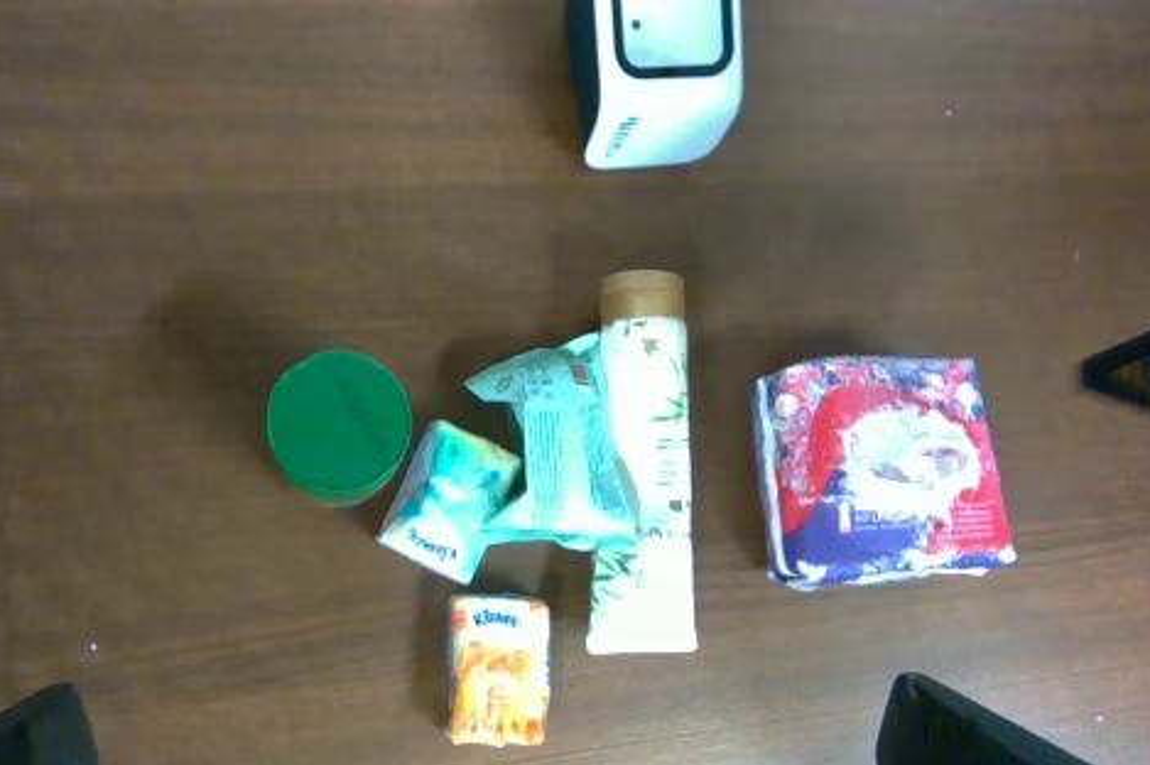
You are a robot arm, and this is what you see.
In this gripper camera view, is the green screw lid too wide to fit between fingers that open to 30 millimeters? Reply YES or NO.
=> YES
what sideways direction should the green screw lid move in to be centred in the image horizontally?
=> right
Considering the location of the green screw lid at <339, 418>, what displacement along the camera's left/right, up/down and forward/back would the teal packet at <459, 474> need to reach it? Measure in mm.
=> 52 millimeters to the left, 28 millimeters up, 58 millimeters back
